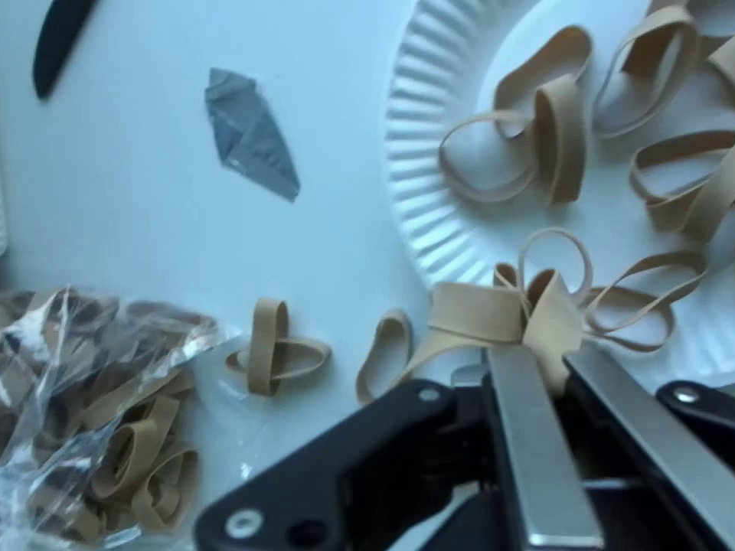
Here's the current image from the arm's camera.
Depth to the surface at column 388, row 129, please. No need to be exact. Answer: approximately 25cm
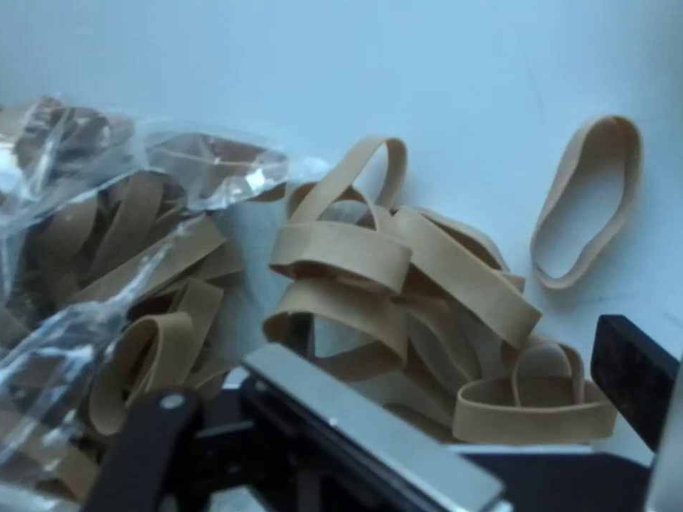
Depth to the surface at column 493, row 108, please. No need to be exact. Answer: approximately 16cm
